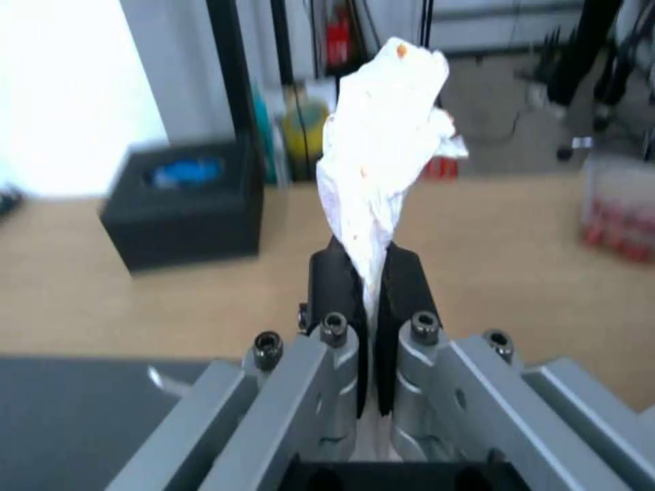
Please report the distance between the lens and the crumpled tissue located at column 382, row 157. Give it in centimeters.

Depth: 11.4 cm.

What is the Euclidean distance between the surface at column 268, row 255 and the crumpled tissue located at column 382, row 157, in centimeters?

Somewhere around 41.4 cm.

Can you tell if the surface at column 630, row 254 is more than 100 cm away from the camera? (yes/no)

no

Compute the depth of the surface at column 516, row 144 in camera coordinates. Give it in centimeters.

204.0 cm or so.

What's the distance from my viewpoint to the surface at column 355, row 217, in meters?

The depth is 0.114 m.

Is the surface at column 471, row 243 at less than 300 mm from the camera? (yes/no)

no

